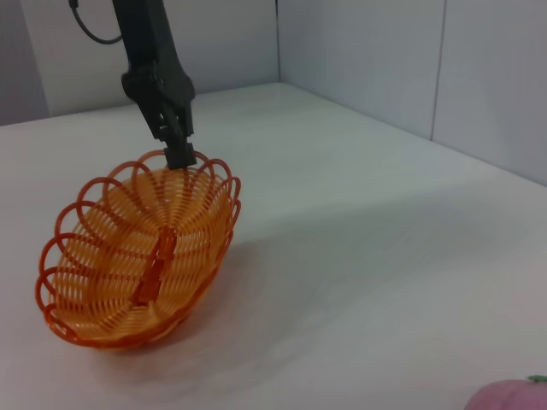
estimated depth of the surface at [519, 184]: 20 in
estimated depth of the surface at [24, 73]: 31 in
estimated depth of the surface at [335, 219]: 18 in
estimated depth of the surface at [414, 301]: 14 in
